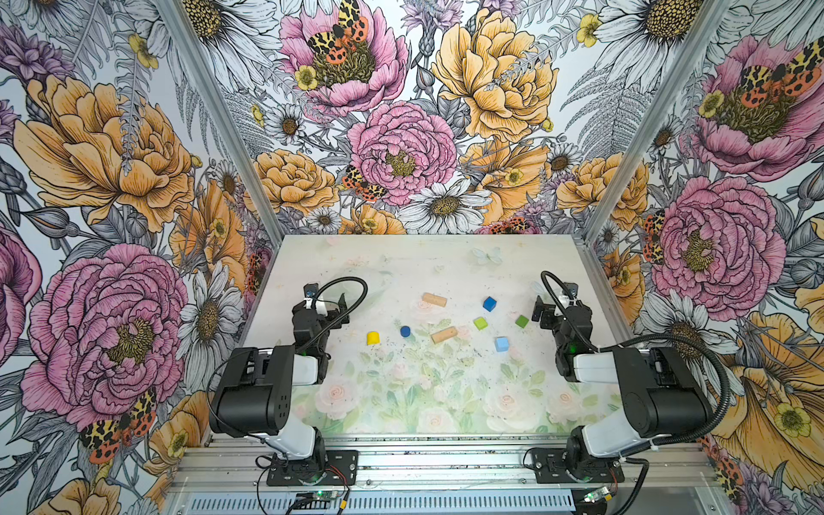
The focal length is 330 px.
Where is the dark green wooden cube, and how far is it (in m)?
(522, 320), 1.009 m
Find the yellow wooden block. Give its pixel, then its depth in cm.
(373, 337), 96.0 cm
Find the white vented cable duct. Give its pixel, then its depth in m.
(199, 503), 0.710 m
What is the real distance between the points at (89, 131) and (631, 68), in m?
1.17
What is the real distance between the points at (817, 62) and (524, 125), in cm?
54.9
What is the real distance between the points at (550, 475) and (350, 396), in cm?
51.3
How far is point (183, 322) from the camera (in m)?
0.77
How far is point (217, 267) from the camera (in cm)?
89.6
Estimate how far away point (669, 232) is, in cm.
88.7
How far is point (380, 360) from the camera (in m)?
0.92
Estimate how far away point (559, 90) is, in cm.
87.8
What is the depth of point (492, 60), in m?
0.82
